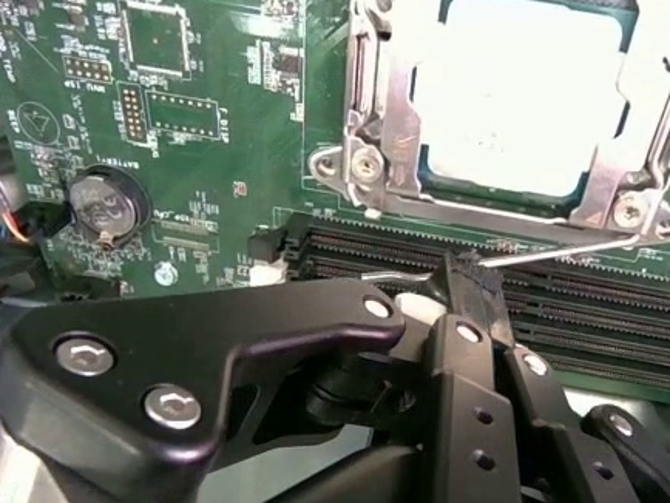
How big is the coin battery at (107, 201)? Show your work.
Real size ≈ 2.3 cm
Endpoints: (90, 168), (126, 239)
Apparent size = √((126 - 90)² + (239 - 168)²) = 80 px
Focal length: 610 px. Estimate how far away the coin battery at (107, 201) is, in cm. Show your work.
Depth = focal length × real size / apparent size = 610 × 2.3 / 80 = 17.5 cm
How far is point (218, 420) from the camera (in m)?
0.075
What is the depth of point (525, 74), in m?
0.139
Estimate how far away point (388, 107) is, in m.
0.150
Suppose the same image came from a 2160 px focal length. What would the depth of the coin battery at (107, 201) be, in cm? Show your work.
Depth = focal length × real size / apparent size = 2160 × 2.3 / 80 = 62.1 cm
